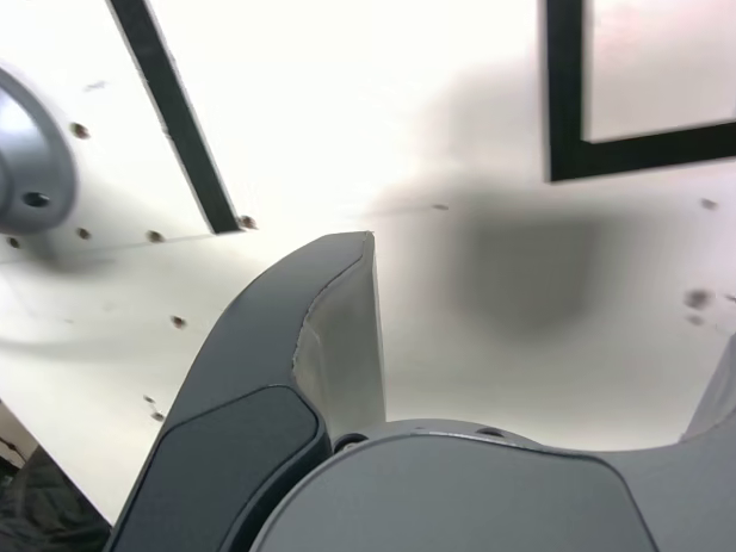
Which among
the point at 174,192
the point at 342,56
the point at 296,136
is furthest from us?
the point at 174,192

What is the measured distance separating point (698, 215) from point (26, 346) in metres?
0.466

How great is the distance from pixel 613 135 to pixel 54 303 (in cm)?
37.3

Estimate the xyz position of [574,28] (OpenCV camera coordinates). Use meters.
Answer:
(0.085, -0.103, 0.192)

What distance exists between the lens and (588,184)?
225mm

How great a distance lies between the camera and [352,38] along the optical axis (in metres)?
0.209

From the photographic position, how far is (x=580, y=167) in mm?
221

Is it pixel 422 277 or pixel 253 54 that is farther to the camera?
pixel 422 277

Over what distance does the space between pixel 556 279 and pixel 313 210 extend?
0.458 ft

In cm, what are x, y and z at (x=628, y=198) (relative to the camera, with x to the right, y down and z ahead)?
(12.7, -3.8, 22.5)

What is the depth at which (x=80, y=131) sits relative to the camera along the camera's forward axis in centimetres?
25.8

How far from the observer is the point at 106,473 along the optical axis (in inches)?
18.08

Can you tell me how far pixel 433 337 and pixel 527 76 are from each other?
0.157m

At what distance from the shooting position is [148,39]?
0.224 meters

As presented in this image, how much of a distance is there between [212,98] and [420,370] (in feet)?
0.670

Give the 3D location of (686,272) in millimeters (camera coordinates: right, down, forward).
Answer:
(166, -2, 240)

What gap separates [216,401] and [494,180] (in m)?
0.193

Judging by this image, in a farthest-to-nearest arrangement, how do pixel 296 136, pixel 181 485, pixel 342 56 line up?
pixel 296 136 → pixel 342 56 → pixel 181 485

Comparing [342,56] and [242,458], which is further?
[342,56]

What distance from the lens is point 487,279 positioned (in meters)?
0.263

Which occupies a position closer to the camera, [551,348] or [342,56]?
[342,56]

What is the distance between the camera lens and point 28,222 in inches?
11.22

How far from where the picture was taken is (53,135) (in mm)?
257
